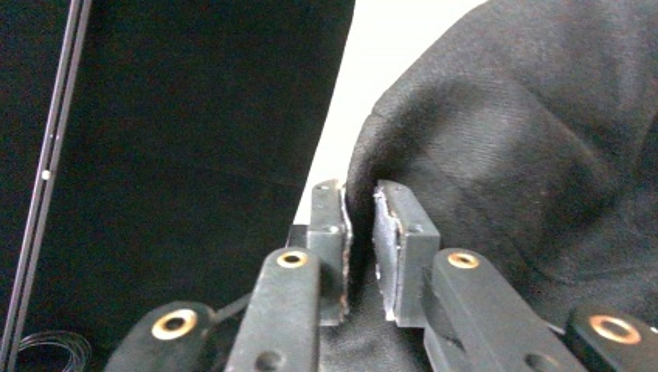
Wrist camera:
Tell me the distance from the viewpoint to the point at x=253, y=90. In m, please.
The point at x=253, y=90 sits about 1.18 metres away.
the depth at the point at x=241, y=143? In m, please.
The point at x=241, y=143 sits about 1.23 metres away.
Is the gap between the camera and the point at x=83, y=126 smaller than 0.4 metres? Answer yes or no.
No.
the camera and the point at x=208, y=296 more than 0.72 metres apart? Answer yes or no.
Yes.
